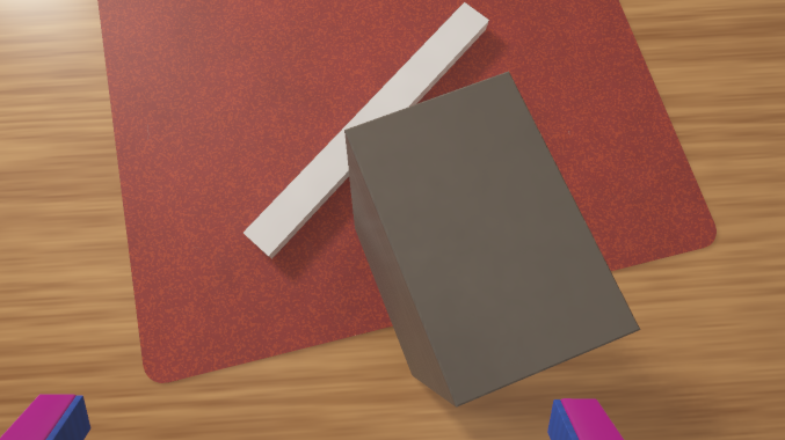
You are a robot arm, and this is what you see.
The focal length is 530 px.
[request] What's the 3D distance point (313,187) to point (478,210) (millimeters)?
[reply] 223
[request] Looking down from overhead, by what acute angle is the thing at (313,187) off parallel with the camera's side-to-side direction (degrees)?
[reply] 49
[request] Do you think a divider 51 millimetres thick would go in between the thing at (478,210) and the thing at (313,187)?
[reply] nope
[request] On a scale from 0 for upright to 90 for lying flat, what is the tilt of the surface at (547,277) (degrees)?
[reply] 90
